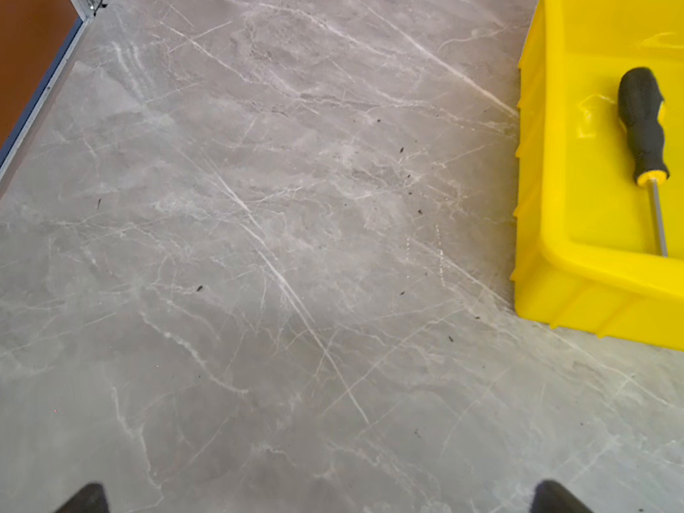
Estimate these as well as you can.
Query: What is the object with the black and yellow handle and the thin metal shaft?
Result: A screwdriver.
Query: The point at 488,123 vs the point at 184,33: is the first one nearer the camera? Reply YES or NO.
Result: YES.
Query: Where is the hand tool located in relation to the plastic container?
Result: The screwdriver is inside the yellow tray.
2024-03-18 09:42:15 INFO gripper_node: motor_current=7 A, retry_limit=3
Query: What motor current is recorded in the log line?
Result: The recorded motor current is 7 A.
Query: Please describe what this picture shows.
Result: The picture shows a grey marble-patterned surface scattered with small dark specks, with a yellow plastic tray holding a screwdriver at the right and two dark gripper tips at the bottom edge.
